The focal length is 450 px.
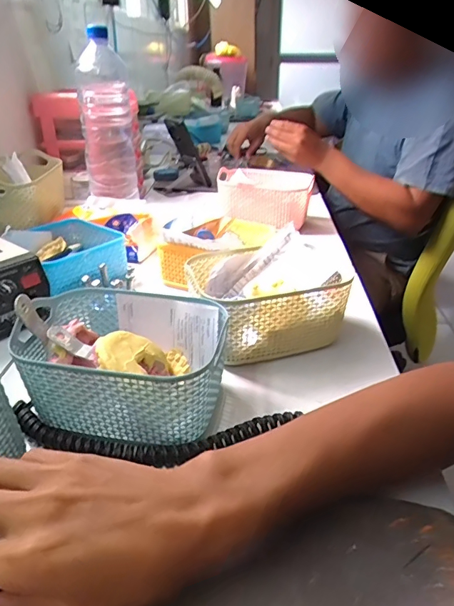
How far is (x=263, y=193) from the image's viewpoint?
0.75m

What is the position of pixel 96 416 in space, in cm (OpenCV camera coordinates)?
(-10.2, 8.8, 34.9)

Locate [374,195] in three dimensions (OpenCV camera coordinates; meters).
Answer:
(0.310, -0.226, 0.939)

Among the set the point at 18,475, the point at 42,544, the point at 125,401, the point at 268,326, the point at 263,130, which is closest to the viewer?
the point at 42,544

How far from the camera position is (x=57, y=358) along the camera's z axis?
37.7cm

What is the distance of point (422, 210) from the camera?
37.97 inches

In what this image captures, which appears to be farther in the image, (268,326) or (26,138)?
(26,138)

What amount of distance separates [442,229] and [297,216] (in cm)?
41.3

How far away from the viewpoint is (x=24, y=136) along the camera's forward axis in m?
0.82

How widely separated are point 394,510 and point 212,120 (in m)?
1.34

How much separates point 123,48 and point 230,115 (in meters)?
0.43

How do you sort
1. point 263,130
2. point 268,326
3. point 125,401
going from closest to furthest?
point 125,401, point 268,326, point 263,130

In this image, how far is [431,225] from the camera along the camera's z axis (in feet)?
3.32

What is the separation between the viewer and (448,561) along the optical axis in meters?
0.28

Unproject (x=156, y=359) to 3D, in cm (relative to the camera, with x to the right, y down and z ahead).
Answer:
(-6.1, 4.9, 38.9)

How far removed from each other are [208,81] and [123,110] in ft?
4.47

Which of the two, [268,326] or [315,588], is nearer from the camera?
[315,588]

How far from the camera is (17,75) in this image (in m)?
0.78

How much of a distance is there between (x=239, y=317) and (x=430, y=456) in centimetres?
19.2

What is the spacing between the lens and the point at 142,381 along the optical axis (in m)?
0.32

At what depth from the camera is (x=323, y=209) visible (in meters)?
0.95

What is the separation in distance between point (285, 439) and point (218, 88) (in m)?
1.89

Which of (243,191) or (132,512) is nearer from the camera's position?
(132,512)
